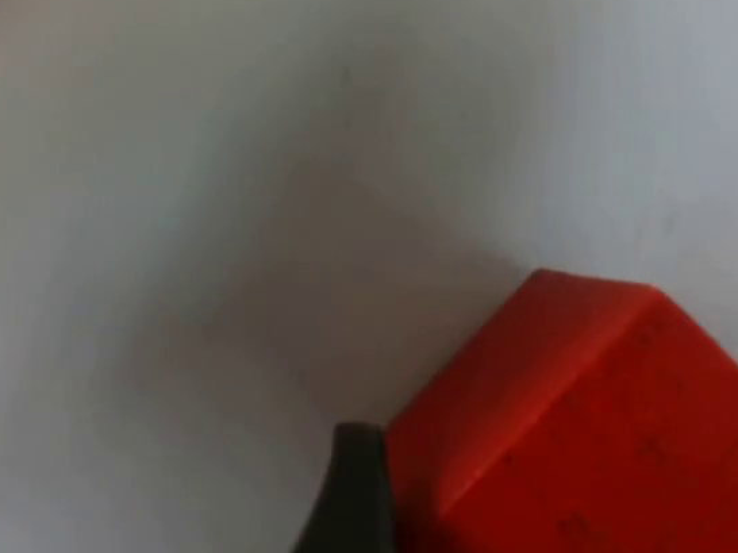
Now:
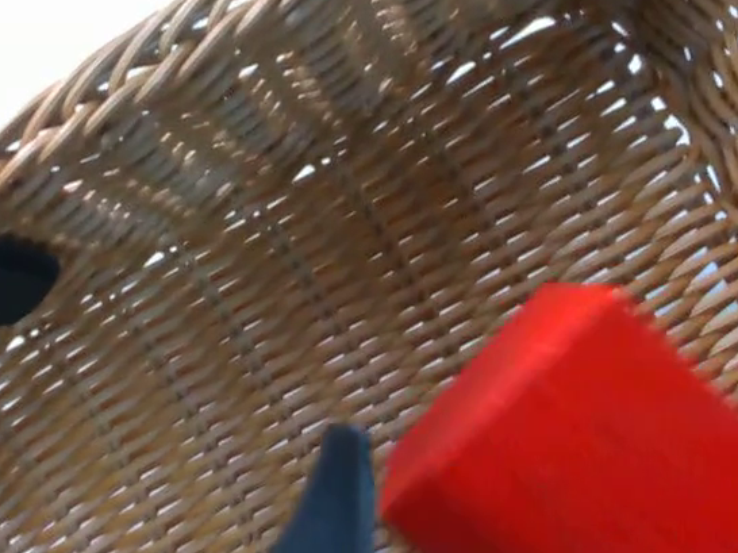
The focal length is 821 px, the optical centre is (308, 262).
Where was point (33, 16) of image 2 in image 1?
out of view
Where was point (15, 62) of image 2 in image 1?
out of view
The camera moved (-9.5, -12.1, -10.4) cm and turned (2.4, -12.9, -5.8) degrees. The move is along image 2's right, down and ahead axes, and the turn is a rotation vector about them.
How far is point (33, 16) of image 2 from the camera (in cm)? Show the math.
In image 1: out of view, so can't triangulate
Depth ~ 32.0 cm
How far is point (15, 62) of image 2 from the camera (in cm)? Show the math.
In image 1: out of view, so can't triangulate
Depth ~ 32.0 cm
